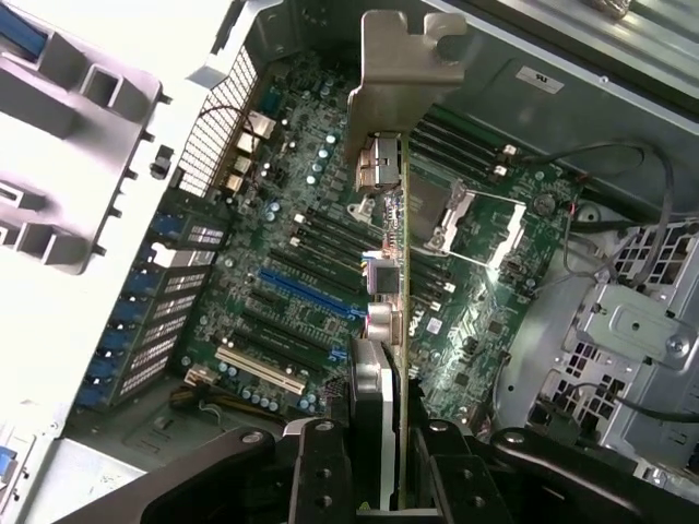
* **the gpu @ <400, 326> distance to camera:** 136 mm
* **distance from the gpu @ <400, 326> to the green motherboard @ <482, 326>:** 291 mm
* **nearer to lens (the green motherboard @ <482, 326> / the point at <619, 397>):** the point at <619, 397>
